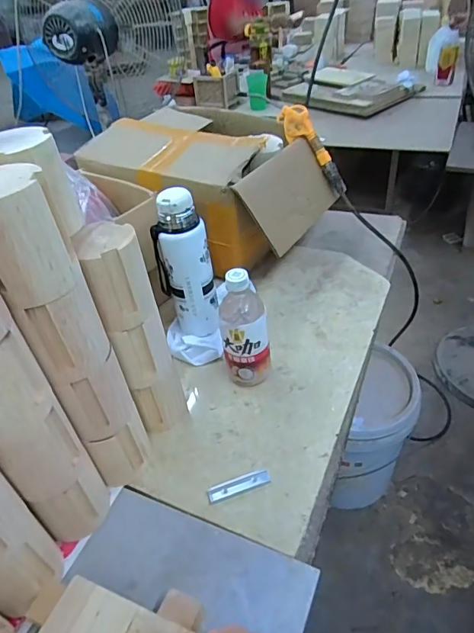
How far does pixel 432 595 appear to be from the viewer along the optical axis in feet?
3.490

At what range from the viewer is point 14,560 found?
1.372 ft

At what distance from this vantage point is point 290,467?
1.864 feet

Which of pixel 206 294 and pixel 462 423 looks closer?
pixel 206 294

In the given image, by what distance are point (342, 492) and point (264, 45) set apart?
2.116 metres

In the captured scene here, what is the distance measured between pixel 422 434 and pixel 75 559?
3.890 feet

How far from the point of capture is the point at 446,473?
51.37 inches

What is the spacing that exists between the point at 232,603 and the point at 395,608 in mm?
794

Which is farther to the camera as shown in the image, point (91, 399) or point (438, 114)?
point (438, 114)

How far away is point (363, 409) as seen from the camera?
1.046m

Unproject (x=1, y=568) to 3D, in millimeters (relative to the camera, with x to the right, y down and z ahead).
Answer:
(-218, 233, 412)

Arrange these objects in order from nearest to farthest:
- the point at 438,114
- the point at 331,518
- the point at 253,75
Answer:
the point at 331,518 → the point at 438,114 → the point at 253,75

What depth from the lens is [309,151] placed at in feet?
2.904

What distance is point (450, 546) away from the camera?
115.4 cm

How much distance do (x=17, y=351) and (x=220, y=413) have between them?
0.331 m

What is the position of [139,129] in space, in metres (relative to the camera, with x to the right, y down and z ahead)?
(-0.204, -0.389, 0.925)

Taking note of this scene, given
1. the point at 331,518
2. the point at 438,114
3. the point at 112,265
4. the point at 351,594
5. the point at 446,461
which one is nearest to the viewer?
the point at 112,265

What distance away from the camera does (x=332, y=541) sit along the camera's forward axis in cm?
111.9

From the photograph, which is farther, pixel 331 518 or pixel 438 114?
pixel 438 114

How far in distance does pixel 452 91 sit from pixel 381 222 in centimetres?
139.3

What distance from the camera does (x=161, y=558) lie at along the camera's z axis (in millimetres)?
503

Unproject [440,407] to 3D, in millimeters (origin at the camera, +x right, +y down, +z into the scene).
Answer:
(675, 303, 1477)

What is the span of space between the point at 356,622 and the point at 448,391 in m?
0.826
